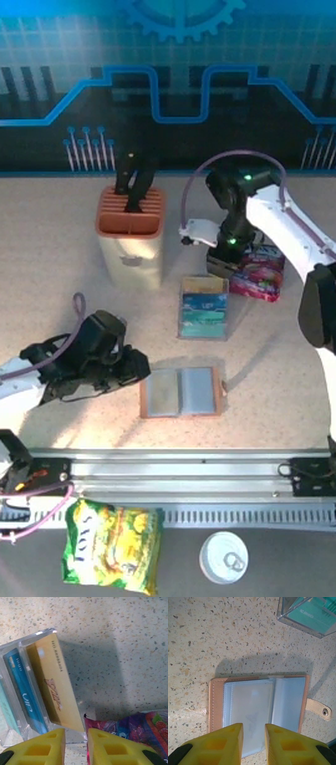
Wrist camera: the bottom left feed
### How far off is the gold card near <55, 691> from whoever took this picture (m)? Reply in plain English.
Looking through the camera, the gold card near <55, 691> is about 0.130 m away.

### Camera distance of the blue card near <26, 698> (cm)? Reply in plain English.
The camera is separated from the blue card near <26, 698> by 14.3 cm.

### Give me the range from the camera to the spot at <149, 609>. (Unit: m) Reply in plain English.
Looking through the camera, the spot at <149, 609> is about 0.161 m away.

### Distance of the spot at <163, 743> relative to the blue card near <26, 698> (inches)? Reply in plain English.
Straight-line distance, the blue card near <26, 698> to the spot at <163, 743>: 6.0 in.

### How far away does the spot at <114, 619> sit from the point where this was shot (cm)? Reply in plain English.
The spot at <114, 619> sits 16.4 cm from the camera.

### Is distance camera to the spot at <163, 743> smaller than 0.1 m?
No

